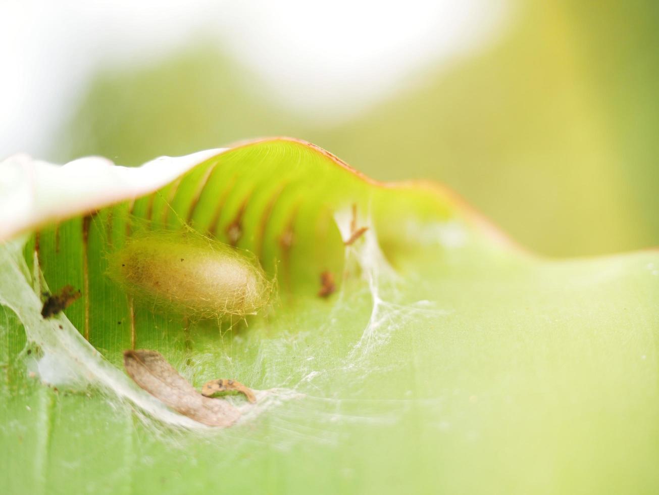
The small brown debris at (176, 389) measures 0.004 m across.
The fuzzy yellow cocoon at (190, 274) measures 0.010 m across.
The fuzzy yellow cocoon at (190, 274) sits 0.078 m from the camera.
Based on the photo, the length of the fuzzy yellow cocoon at (190, 274) is estimated at 0.021 m.
Lengthwise, the small brown debris at (176, 389) comes in at around 0.015 m.
